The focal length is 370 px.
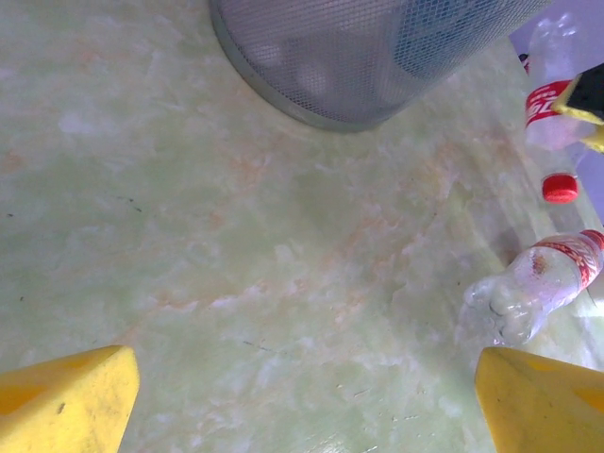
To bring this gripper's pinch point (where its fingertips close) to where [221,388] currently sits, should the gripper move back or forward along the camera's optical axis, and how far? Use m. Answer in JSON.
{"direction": "forward", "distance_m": 0.134}

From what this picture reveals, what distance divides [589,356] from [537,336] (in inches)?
3.66

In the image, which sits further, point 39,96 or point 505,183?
point 505,183

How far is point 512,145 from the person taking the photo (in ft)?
1.598

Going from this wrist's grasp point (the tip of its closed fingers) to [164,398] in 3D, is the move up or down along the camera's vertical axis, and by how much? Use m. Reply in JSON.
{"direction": "down", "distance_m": 0.070}

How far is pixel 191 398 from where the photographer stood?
0.721ft

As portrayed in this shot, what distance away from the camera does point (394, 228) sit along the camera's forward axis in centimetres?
33.9

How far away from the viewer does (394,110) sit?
0.329 m

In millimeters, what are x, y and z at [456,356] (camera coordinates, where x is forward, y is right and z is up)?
(327, 137, -116)

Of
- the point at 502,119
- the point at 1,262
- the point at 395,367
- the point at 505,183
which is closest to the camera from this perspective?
the point at 1,262

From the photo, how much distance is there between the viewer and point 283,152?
30.8 centimetres

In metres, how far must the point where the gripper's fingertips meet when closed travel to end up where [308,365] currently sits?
0.179

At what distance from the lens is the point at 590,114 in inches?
13.06

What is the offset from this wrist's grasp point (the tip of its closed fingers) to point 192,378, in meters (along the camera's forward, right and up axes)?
(0.128, -0.068, -0.063)

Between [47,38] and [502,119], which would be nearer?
[47,38]

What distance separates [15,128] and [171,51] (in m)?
0.124

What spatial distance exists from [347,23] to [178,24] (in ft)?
0.468

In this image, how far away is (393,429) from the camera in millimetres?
276

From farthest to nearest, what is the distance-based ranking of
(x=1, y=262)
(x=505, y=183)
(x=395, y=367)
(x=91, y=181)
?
(x=505, y=183)
(x=395, y=367)
(x=91, y=181)
(x=1, y=262)

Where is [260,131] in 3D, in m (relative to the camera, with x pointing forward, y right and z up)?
(0.303, -0.034, 0.077)

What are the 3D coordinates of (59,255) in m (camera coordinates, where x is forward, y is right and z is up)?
(0.211, -0.139, -0.017)

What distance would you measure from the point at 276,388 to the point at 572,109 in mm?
363

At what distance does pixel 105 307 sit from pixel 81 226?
50mm

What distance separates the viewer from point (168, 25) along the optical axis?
0.293 metres

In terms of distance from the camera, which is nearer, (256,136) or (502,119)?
(256,136)

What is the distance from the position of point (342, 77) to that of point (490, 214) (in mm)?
244

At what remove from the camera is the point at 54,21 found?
0.823 ft
